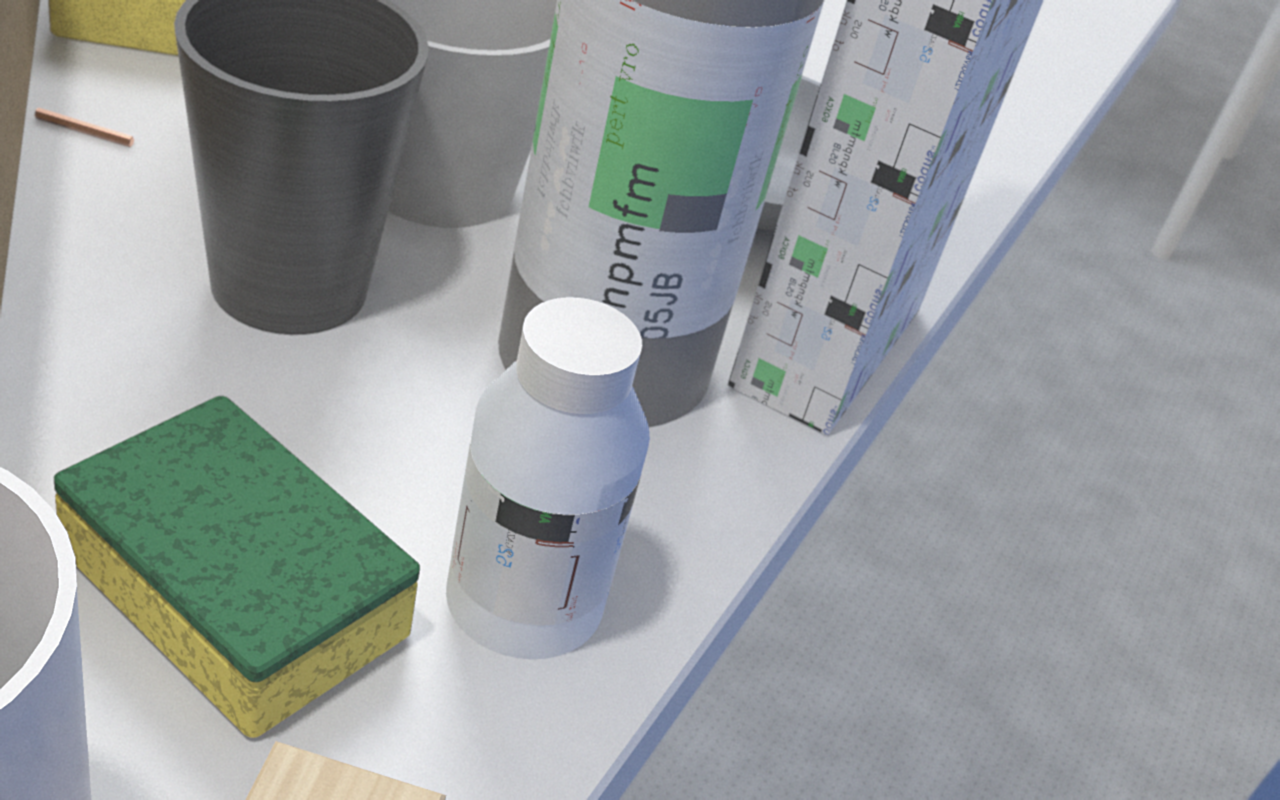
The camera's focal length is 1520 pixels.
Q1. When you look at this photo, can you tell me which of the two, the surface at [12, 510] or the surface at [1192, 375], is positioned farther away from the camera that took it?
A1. The surface at [1192, 375]

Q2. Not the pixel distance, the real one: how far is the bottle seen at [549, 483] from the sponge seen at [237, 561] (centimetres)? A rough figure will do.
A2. 9 cm

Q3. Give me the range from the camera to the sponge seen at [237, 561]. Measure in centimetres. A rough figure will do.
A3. 40 cm

